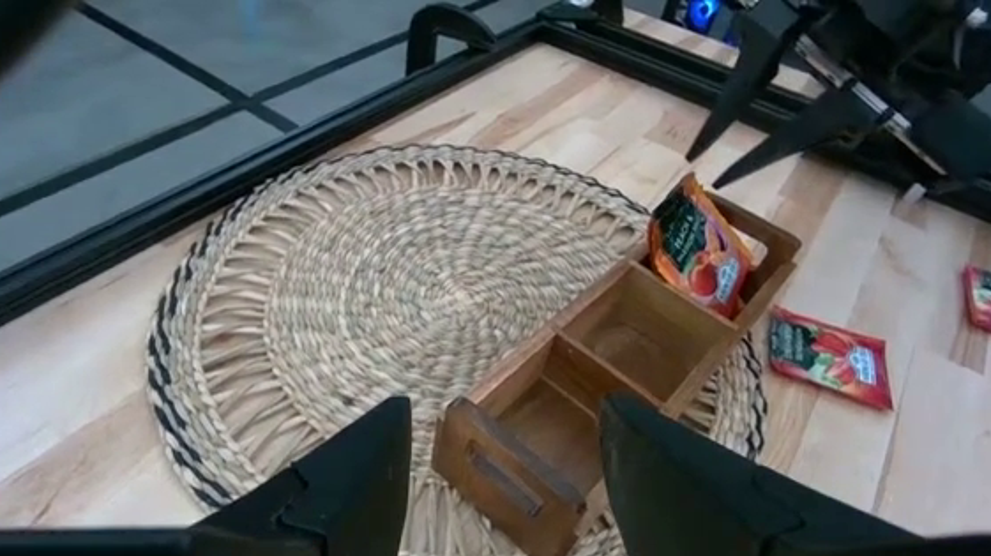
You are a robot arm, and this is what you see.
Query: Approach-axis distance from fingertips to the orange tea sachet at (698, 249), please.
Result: 23.7 cm
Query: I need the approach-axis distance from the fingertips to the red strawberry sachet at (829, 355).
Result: 24.9 cm
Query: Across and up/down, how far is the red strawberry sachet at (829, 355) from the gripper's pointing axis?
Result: right by 23.4 cm / down by 9.3 cm
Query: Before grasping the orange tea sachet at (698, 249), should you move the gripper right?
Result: yes
